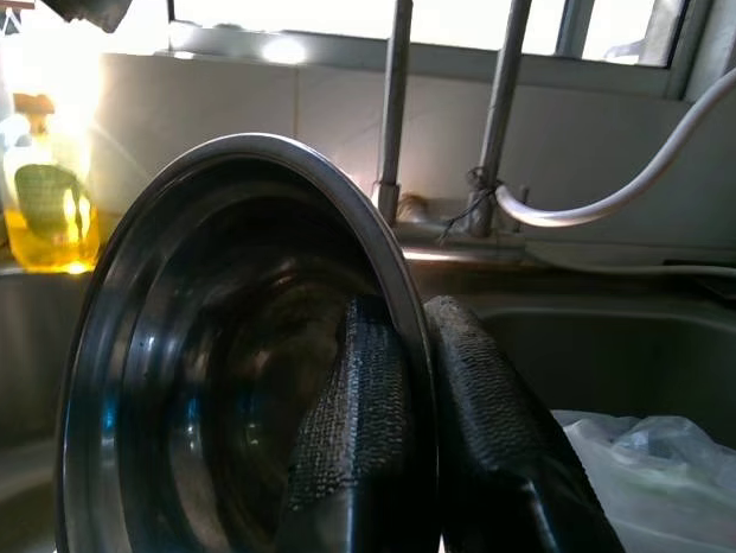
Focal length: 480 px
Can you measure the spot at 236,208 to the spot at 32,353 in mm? 400
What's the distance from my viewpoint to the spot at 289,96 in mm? 459
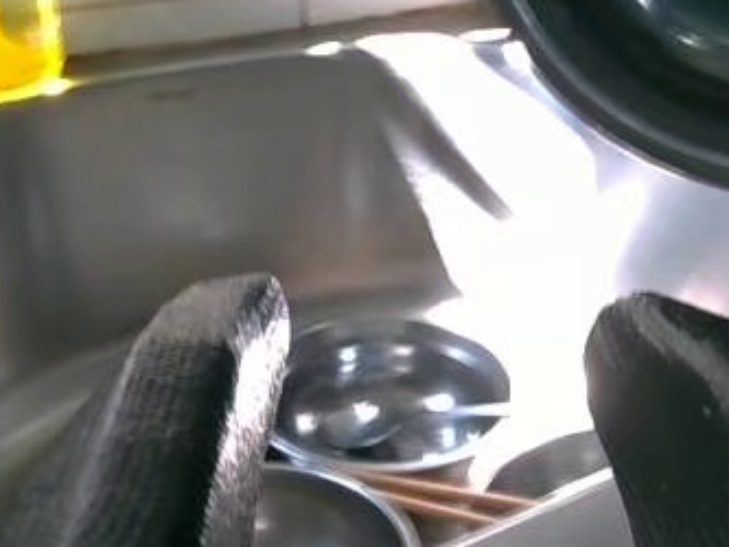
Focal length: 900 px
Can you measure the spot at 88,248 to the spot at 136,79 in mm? 111
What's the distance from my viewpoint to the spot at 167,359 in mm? 74
